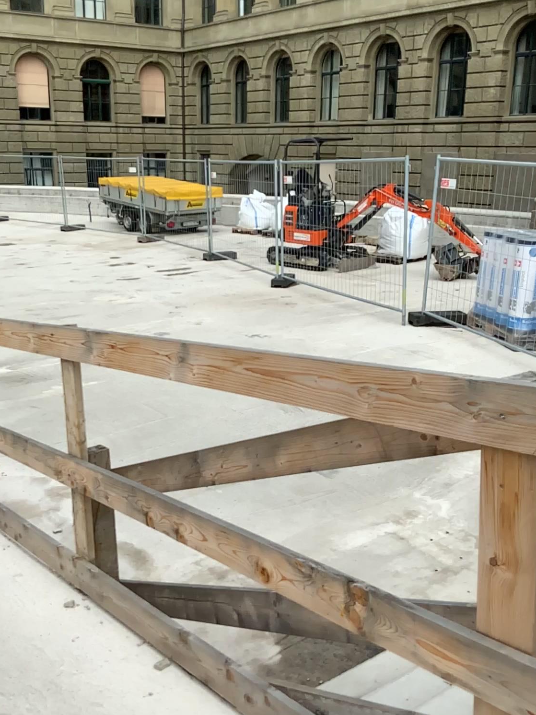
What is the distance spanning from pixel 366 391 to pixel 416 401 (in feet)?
0.44

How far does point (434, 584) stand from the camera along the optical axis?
3.99 m

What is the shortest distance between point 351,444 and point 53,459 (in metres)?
1.52

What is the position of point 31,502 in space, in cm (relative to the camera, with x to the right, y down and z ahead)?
(-148, 91, 473)

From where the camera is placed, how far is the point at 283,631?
3.55 m

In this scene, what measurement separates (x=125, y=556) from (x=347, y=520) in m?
1.34

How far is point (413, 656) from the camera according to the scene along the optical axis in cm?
163

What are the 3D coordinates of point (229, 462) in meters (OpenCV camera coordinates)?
(-0.12, 0.32, 2.34)

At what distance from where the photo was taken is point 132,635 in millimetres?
2663

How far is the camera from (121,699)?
2311 mm

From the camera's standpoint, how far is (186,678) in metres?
2.41

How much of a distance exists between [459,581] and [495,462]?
2.88 m

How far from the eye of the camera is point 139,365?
234cm

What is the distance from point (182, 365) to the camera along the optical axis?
2.14 m

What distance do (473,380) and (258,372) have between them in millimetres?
619

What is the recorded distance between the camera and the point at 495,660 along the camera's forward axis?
1446 mm

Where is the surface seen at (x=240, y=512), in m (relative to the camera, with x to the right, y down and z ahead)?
(-0.17, 0.98, 4.77)
